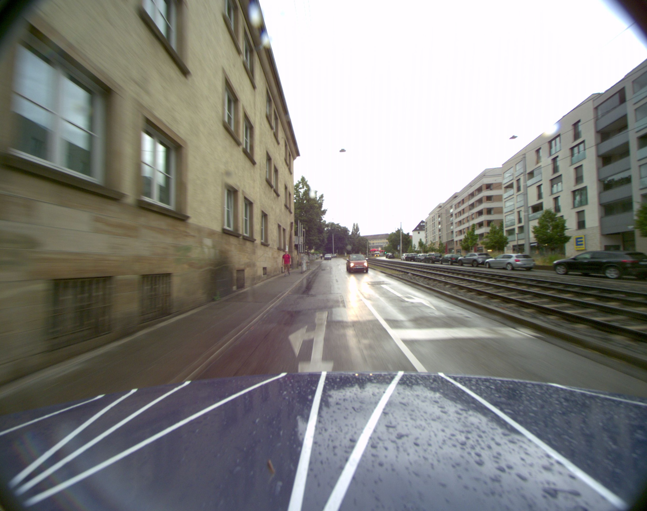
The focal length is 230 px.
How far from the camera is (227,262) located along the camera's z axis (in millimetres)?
8138

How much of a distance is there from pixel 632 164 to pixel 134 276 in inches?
1575

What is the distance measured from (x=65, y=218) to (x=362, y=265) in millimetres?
17160

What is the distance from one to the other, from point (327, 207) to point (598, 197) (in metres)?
35.9

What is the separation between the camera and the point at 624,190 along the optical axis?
23605 mm

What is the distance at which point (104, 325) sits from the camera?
376 centimetres

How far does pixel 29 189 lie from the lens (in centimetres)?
282

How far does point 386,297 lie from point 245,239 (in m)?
6.16

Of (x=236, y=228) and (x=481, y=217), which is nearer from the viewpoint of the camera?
(x=236, y=228)

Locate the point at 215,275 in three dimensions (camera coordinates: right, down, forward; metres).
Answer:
(-3.51, 0.56, 7.27)

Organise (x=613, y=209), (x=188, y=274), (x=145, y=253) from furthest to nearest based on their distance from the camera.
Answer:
(x=613, y=209) > (x=188, y=274) > (x=145, y=253)

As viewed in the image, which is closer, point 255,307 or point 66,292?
point 66,292

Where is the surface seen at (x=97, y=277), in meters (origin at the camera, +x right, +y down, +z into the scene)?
(-3.62, 0.31, 3.63)

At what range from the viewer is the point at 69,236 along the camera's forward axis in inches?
127

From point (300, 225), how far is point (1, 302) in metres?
32.5

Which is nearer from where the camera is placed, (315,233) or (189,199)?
(189,199)

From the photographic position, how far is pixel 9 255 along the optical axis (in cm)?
264

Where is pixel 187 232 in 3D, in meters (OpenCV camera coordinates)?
(-3.57, -0.65, 5.89)

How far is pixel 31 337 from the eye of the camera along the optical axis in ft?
9.18

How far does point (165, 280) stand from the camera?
5.12 meters

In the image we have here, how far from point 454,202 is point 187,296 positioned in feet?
272

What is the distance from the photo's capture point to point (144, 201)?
4.88 metres

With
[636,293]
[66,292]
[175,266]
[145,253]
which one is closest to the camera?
[66,292]
